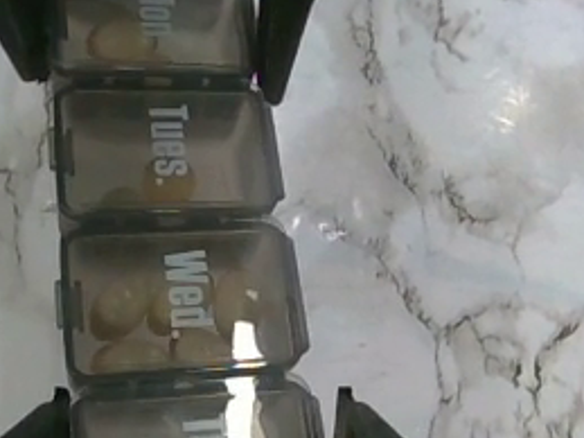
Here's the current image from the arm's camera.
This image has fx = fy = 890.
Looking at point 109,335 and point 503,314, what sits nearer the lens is point 109,335.
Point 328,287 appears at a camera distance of 25.8 cm.
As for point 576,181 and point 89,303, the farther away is point 576,181.
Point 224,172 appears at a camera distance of 15.7 cm.
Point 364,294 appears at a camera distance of 26.0 cm.
